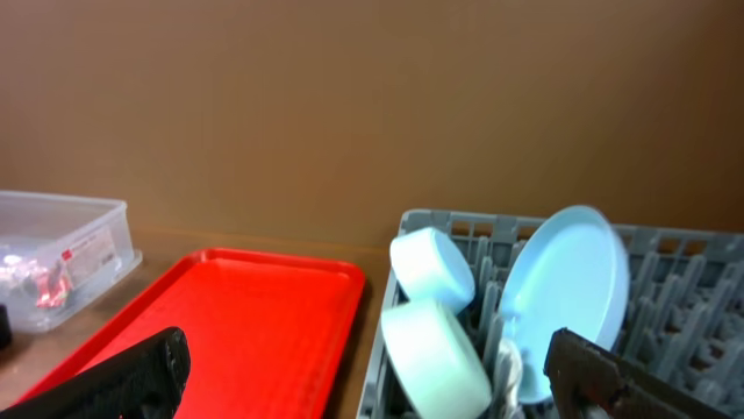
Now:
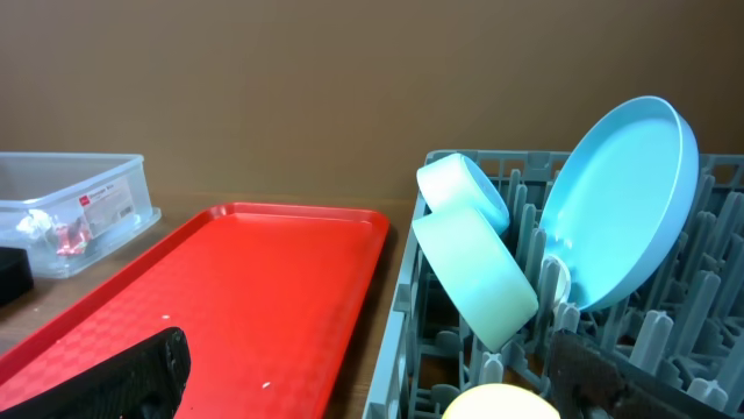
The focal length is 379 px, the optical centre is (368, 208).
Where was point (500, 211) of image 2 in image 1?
[465, 287]
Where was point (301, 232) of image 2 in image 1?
[280, 283]
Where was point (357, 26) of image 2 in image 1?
[340, 88]
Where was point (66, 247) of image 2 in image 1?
[46, 298]
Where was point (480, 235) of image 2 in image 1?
[439, 339]
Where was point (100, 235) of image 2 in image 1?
[81, 286]
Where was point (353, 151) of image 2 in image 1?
[334, 201]
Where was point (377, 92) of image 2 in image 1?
[357, 149]
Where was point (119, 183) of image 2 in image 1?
[101, 233]
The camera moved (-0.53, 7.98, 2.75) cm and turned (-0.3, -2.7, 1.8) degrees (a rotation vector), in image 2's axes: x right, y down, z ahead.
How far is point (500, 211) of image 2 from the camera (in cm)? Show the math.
Same point in image 1: (465, 287)
Lens distortion: small
Without the rotation = (465, 287) rotated by (0.3, 2.7, -1.8) degrees = (487, 283)
Disparity in y = 283 - 211 = 72 px
Pixels from centre = 283 - 208 = 75 px
Depth = (focal length × move down - pixels from centre × move ahead) / disparity = (379 × 7.98 - 75 × 2.75) / 72 = (3024.42 - 206.25) / 72 = 2818.17 / 72 = 39.1 cm
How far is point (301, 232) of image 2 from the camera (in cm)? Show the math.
Same point in image 1: (280, 283)
Lens distortion: small
Without the rotation = (280, 283) rotated by (0.3, 2.7, -1.8) degrees = (301, 283)
Disparity in y = 283 - 232 = 51 px
Pixels from centre = 283 - 208 = 75 px
Depth = (focal length × move down - pixels from centre × move ahead) / disparity = (379 × 7.98 - 75 × 2.75) / 51 = (3024.42 - 206.25) / 51 = 2818.17 / 51 = 55.3 cm
